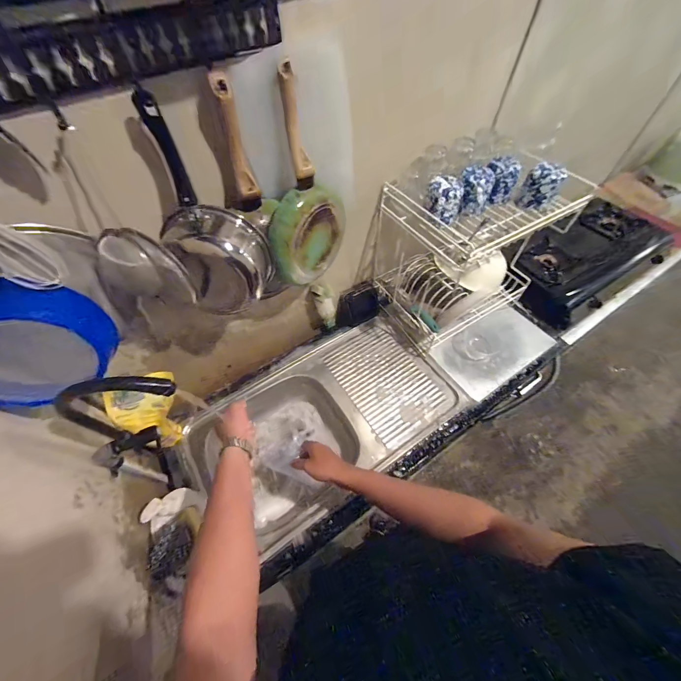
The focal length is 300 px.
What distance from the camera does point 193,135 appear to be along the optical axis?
0.456 metres

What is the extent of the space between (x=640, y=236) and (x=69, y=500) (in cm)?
196.1

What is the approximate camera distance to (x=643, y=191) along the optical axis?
1.545m

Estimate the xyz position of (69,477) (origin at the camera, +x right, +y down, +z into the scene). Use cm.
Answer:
(-47.0, 23.8, 51.4)

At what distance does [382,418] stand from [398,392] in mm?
101

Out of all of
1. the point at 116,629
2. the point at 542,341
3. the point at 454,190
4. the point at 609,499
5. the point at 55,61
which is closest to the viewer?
the point at 55,61

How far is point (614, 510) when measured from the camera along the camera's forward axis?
4.910 feet

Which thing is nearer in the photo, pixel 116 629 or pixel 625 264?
pixel 116 629

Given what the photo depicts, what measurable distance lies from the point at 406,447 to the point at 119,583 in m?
0.635

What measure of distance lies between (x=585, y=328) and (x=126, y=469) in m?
1.689

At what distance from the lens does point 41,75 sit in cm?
33.3

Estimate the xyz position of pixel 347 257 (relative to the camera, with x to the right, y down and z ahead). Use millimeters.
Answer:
(21, -241, 861)

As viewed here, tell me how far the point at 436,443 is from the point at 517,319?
500 mm

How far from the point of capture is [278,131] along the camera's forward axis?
0.486 meters

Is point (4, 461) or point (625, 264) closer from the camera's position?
point (4, 461)

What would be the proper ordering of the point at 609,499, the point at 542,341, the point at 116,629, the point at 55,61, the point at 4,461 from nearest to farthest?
the point at 55,61, the point at 4,461, the point at 116,629, the point at 542,341, the point at 609,499

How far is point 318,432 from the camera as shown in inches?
37.57

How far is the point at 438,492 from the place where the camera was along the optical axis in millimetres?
518

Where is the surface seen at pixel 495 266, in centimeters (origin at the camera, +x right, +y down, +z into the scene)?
(47.5, -22.7, 91.0)

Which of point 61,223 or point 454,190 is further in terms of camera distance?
point 454,190

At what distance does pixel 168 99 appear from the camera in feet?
1.341

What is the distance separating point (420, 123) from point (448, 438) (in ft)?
2.709

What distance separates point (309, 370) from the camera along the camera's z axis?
91.3cm
